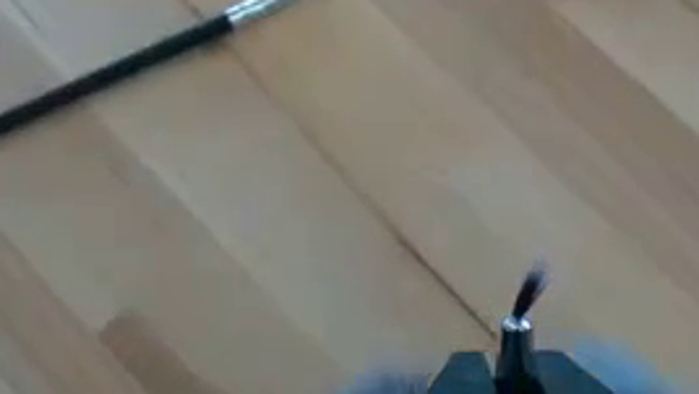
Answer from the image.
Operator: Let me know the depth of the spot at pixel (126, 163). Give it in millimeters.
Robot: 271 millimeters.
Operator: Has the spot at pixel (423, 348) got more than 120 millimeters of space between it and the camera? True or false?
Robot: True.
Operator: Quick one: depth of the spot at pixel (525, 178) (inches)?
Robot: 10.3 inches.
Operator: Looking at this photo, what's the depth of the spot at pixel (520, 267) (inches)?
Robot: 9.9 inches.
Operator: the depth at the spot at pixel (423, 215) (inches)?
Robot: 10.2 inches.
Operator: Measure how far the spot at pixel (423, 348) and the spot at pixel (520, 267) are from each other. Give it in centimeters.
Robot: 3.8 centimeters.
